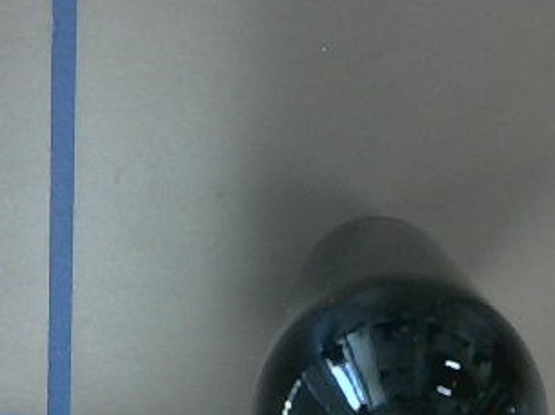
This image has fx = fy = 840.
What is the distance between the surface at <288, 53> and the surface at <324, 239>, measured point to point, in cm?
7.9 cm
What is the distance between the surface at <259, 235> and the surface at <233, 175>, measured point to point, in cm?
2.8 cm
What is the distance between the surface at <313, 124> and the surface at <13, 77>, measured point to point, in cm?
12.6 cm
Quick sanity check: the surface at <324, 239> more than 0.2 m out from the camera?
yes
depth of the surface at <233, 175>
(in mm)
365 mm
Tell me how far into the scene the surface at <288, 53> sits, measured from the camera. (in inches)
13.9 in
